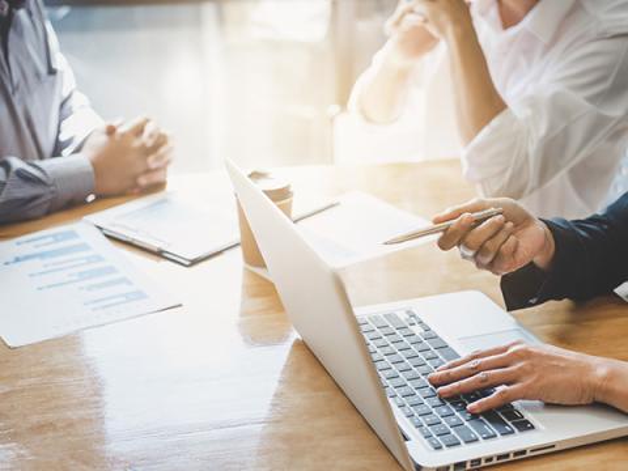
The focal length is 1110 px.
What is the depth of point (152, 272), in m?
1.422
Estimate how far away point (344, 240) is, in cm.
145.8
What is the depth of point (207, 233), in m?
1.532
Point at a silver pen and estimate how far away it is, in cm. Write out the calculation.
Position in the image: (444, 226)
Edge pixels: (383, 244), (503, 209)
Span in pixels = √((503 − 383)² + (244 − 209)²) = 125 px
True span ≈ 14.1 cm
Depth = focal length × true span ÷ span in pixels = 1110 × 14.1 ÷ 125 = 125.2 cm
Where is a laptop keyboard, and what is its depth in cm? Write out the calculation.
Position in the image: (419, 397)
Edge pixels: (361, 317), (496, 438)
Span in pixels = √((496 − 361)² + (438 − 317)²) = 181 px
True span ≈ 18.6 cm
Depth = focal length × true span ÷ span in pixels = 1110 × 18.6 ÷ 181 = 114.1 cm
